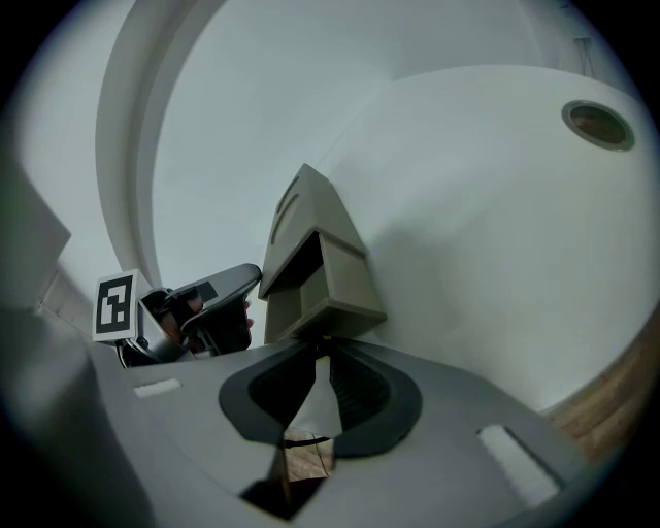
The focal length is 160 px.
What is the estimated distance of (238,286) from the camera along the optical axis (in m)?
0.15

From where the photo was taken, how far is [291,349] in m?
0.09

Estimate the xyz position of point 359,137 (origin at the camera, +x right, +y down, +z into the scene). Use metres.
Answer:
(0.068, -0.281, 0.290)

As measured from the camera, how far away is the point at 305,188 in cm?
17.8

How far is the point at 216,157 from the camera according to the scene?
0.39 m

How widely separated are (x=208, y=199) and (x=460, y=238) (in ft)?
2.34

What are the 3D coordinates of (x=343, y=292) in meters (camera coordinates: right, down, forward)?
(0.010, 0.020, 0.106)

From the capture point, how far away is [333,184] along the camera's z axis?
0.29 m

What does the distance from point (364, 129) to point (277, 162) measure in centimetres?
29.2

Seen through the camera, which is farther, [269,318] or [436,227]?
[269,318]

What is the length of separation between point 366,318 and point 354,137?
1.309 feet

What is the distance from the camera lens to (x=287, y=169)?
0.46 metres

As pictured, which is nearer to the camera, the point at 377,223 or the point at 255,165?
the point at 377,223

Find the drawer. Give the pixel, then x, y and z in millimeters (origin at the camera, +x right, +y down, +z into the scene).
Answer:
(332, 300), at (2, 24, 96)

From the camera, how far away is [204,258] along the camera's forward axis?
0.69 metres

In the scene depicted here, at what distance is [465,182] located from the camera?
94 millimetres

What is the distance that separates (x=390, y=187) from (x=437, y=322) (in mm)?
149

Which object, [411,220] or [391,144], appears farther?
[391,144]
